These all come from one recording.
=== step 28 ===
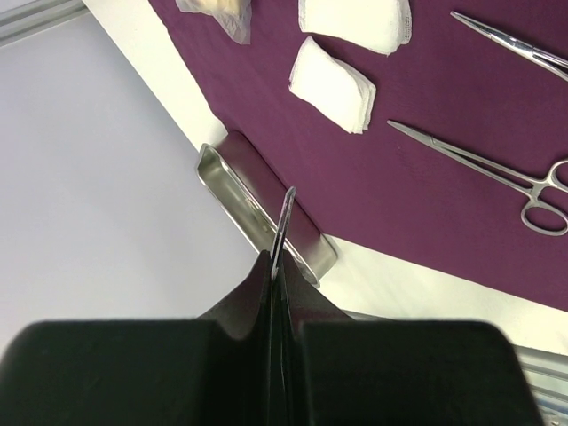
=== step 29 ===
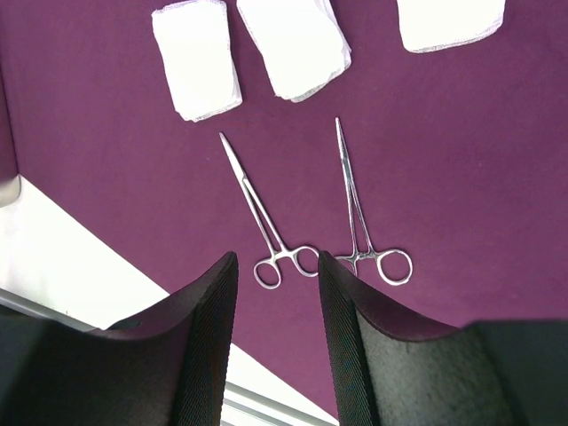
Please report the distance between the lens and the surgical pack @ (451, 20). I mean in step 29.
About 18.7 cm.
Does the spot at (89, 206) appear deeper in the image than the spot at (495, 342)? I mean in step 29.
Yes.
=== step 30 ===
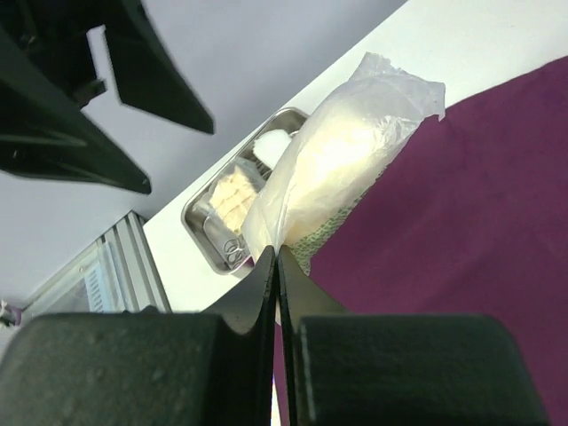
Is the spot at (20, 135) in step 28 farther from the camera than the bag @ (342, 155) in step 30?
Yes.
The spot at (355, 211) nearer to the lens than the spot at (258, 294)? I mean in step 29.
Yes.
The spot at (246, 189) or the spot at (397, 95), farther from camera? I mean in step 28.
The spot at (246, 189).
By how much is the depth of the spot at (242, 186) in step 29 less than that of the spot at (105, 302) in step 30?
30.0 cm.
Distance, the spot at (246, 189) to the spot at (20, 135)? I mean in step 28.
About 43.6 cm.
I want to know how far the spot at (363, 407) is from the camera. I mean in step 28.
About 2.9 cm.
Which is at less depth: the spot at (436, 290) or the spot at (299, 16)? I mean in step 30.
The spot at (436, 290).
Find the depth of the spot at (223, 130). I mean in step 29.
About 24.9 cm.
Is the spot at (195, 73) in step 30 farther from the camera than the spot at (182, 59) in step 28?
Yes.
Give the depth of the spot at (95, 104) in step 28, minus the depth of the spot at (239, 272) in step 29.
34.0 cm.
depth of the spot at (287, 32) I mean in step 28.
About 26.7 cm.
